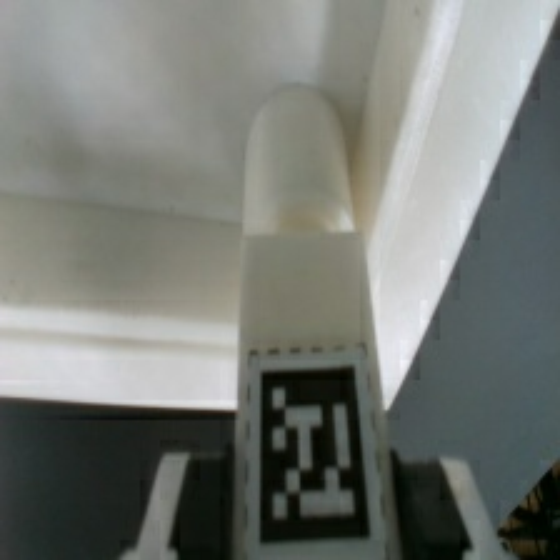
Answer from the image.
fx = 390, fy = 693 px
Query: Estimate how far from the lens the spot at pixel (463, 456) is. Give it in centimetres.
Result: The spot at pixel (463, 456) sits 24.2 cm from the camera.
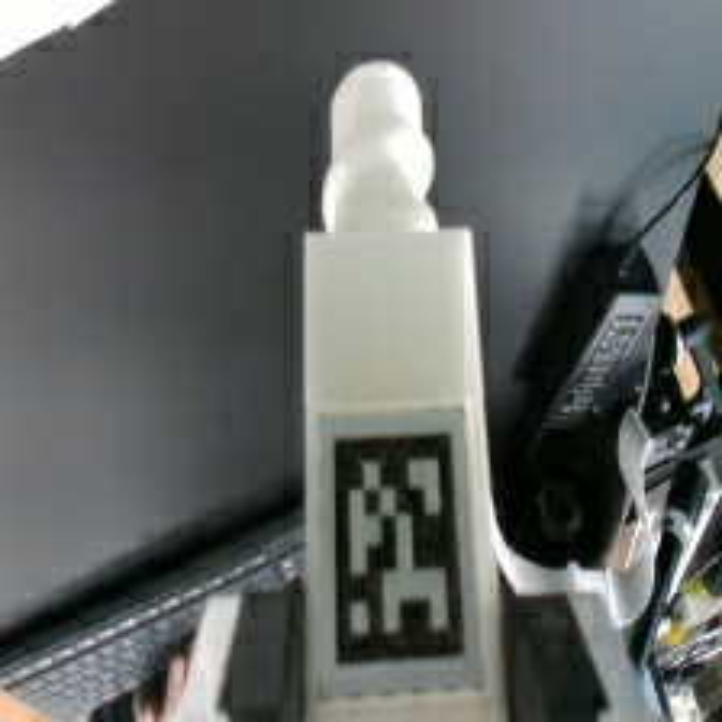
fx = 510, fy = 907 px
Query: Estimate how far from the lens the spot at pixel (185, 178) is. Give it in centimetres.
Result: The spot at pixel (185, 178) sits 28.8 cm from the camera.
